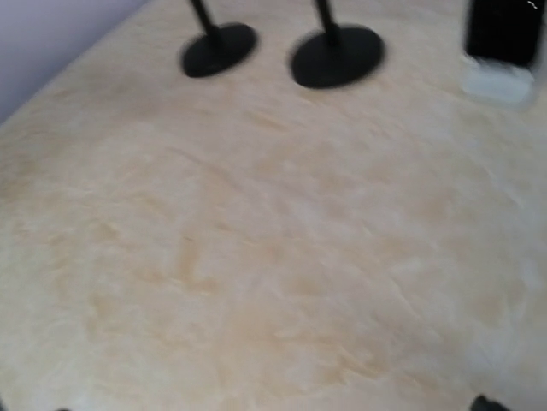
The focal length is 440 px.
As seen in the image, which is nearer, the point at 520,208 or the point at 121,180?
the point at 520,208

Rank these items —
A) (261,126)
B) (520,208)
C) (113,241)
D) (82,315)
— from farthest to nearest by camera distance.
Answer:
1. (261,126)
2. (113,241)
3. (82,315)
4. (520,208)

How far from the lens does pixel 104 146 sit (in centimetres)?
52.8

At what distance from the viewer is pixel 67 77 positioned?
2.339 feet

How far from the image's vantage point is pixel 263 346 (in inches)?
11.94

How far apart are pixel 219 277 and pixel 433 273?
16.8cm

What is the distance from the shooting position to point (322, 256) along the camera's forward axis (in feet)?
1.10

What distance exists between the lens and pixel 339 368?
277 millimetres

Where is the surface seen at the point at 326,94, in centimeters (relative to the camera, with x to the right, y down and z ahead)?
(6.1, -11.9, 45.6)

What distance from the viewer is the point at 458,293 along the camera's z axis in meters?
0.28

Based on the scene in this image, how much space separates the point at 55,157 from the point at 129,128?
119 mm

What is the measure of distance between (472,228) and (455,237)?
0.01 meters

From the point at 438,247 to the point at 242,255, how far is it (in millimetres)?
155

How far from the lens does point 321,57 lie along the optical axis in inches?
18.66

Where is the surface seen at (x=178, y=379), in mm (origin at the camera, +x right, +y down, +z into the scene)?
(-67, 128, 306)

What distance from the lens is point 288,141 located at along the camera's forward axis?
0.43 metres

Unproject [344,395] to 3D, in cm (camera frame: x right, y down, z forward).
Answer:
(4.8, 12.1, 26.5)

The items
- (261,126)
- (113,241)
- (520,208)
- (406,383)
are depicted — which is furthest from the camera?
(261,126)

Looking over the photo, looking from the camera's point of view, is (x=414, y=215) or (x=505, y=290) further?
(x=414, y=215)

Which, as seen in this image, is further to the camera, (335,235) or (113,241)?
(113,241)

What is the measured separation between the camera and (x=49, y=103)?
67.0 centimetres

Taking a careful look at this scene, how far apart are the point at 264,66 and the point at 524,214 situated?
351 mm

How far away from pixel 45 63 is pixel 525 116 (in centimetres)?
78.3
